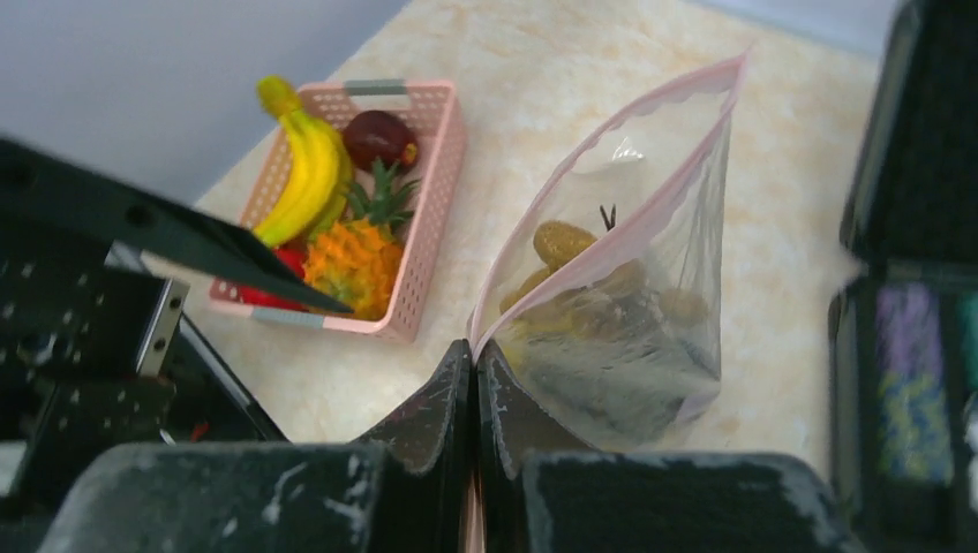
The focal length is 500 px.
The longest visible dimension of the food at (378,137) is 3.3 in.
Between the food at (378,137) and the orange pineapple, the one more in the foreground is the orange pineapple.
